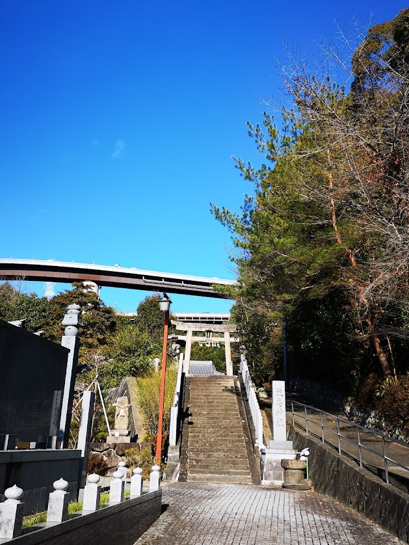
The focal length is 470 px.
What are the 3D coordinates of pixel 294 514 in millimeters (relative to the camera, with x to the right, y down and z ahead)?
(1604, 4339, 8623)

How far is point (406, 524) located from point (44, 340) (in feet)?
18.8

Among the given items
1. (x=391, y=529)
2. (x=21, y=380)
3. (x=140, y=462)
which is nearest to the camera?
(x=21, y=380)

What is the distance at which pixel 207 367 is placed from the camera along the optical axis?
3921 centimetres

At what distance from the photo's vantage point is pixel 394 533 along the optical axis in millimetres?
7154

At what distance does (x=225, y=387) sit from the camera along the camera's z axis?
21.8 metres

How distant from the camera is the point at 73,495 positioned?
659 cm

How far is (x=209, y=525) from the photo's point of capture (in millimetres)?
7620

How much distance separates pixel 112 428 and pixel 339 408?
8.53 meters

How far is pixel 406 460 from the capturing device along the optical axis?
10.2 metres

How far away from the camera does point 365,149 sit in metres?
9.85

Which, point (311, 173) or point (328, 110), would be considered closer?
point (328, 110)

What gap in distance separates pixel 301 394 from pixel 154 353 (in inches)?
310

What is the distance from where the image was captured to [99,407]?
19.1m

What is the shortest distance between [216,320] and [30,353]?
40742 millimetres

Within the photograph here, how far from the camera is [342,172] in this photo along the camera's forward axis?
413 inches

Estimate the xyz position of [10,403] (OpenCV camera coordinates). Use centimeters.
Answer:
(-238, 161, 578)

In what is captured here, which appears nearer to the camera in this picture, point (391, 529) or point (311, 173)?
point (391, 529)

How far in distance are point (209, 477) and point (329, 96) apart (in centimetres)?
1045

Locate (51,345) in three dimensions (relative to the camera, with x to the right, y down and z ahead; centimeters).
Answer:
(-223, 106, 686)

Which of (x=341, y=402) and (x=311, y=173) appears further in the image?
(x=341, y=402)

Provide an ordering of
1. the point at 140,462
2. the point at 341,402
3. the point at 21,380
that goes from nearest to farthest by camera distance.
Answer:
the point at 21,380
the point at 140,462
the point at 341,402

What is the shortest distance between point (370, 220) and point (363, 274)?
2420 millimetres
